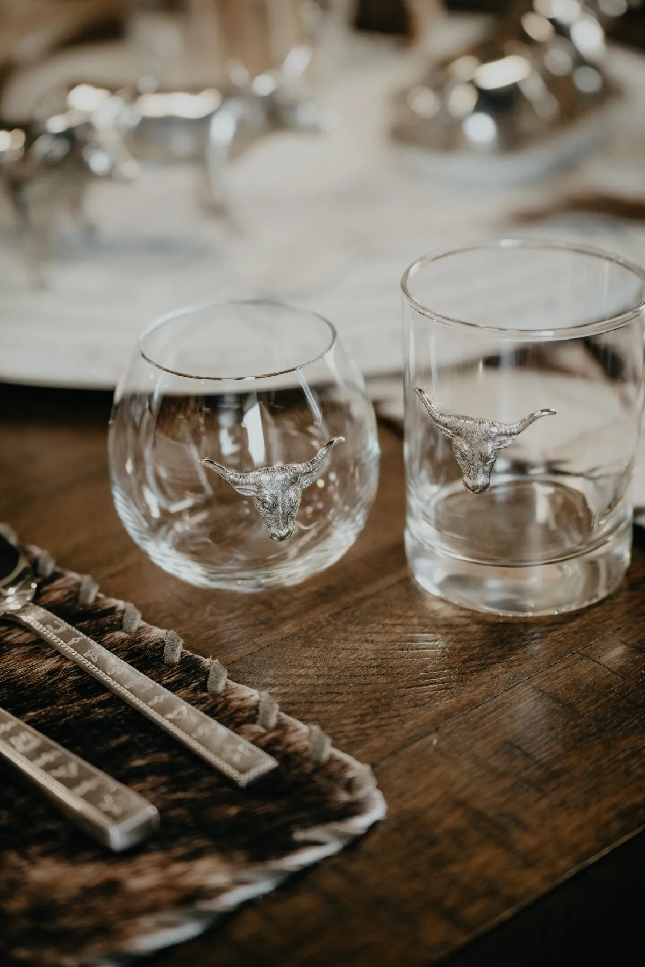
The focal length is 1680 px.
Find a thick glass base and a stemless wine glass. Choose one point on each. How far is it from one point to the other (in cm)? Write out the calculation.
Thick glass base: pixel (523, 578), depth ~ 57.8 cm
Stemless wine glass: pixel (237, 431), depth ~ 61.4 cm
Gap across the image ~ 11.3 cm
Depth gap = 61.4 - 57.8 = 3.6 cm
Total distance = sqrt(gap across the image**2 + depth gap**2) = sqrt(11.3**2 + 3.6**2) = 11.9 cm
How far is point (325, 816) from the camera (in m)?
0.500
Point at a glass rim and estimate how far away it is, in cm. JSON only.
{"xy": [234, 303], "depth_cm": 62.4}
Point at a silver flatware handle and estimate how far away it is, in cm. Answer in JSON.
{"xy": [151, 699], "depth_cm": 54.0}
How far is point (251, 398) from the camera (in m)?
0.600
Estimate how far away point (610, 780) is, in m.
0.513
